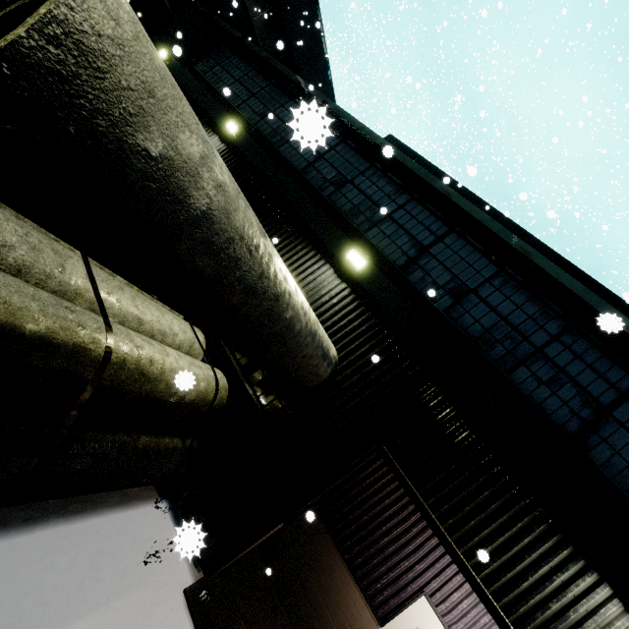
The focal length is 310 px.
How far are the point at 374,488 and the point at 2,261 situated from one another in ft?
23.0

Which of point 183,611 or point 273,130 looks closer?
point 183,611

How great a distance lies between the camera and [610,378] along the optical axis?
15.9 ft

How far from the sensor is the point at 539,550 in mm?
4188

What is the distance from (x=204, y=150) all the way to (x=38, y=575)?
441 centimetres

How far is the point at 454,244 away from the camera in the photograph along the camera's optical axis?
6336 mm

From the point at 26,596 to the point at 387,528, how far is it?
5608 mm

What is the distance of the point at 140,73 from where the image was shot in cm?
131

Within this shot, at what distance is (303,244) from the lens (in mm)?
7027

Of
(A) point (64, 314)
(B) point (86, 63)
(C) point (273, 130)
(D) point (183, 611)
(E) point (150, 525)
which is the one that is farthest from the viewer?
(C) point (273, 130)

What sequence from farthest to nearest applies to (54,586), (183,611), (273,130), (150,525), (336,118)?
(273,130) > (336,118) > (150,525) > (183,611) > (54,586)

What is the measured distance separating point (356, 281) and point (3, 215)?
16.8ft

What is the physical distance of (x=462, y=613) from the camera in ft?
18.3

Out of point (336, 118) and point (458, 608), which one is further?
point (336, 118)

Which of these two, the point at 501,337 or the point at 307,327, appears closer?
the point at 307,327

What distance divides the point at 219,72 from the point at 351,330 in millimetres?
10715

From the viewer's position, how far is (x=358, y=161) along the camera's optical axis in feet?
25.6

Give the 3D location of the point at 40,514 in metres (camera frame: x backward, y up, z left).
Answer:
(-3.55, -2.26, 3.09)

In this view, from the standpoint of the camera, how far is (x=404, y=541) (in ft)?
20.3

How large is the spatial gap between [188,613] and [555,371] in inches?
258

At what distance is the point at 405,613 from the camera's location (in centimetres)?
579

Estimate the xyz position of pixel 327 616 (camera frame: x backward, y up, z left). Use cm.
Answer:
(-600, -577, -25)

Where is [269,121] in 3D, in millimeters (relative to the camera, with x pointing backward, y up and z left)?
(-9195, 5646, 1307)
